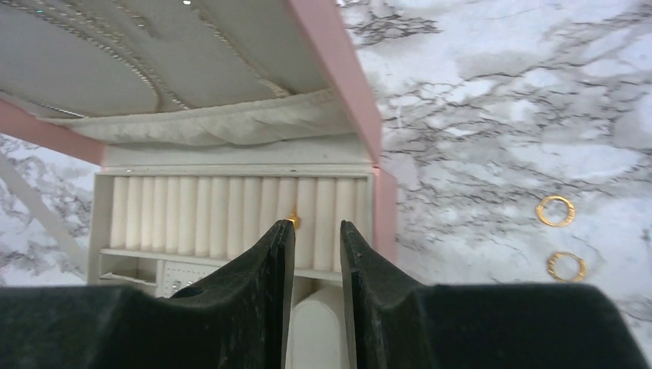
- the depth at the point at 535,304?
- Roughly 3.2 cm.
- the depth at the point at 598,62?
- Roughly 22.6 cm.
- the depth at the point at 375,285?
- Roughly 7.6 cm.
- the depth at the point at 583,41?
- Roughly 23.0 cm.
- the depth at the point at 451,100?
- Roughly 25.7 cm.
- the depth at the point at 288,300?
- Roughly 12.5 cm.
